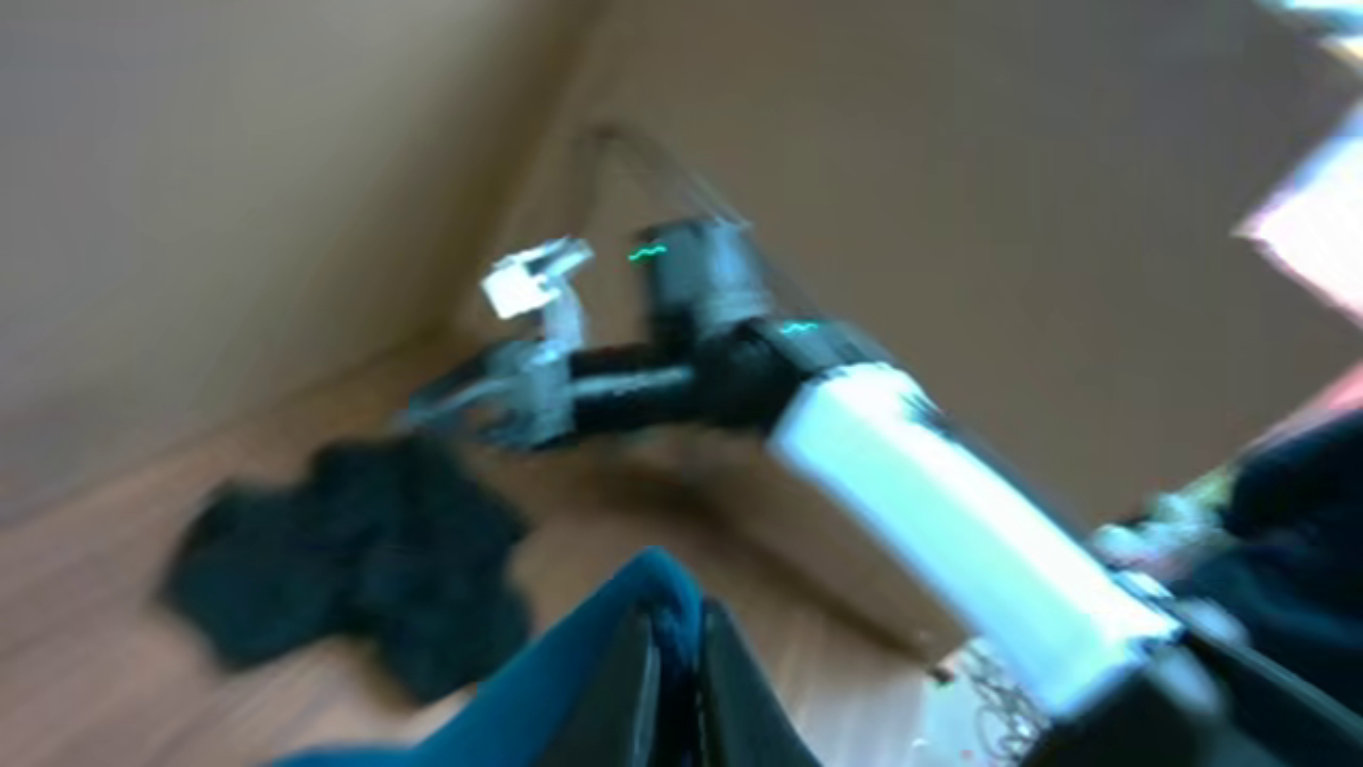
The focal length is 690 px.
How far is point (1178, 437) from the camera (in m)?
0.62
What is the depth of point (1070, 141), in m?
0.59
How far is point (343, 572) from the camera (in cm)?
57.8
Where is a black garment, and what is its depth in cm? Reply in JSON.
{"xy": [363, 552], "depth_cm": 58.6}
